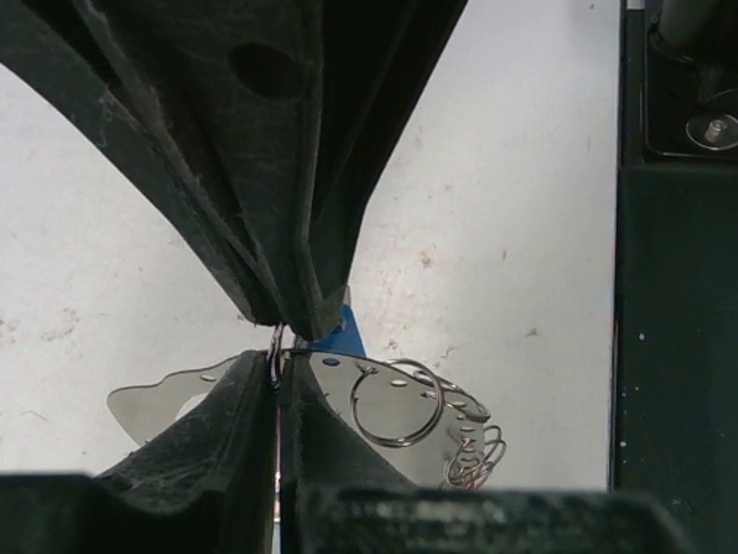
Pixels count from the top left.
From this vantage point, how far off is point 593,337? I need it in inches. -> ~13.0 in
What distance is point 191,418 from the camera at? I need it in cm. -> ~9.8 cm
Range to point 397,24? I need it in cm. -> ~9.3 cm
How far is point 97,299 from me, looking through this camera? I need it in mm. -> ~370 mm
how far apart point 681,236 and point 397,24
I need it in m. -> ~0.312 m
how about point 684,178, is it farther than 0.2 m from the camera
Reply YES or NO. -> YES
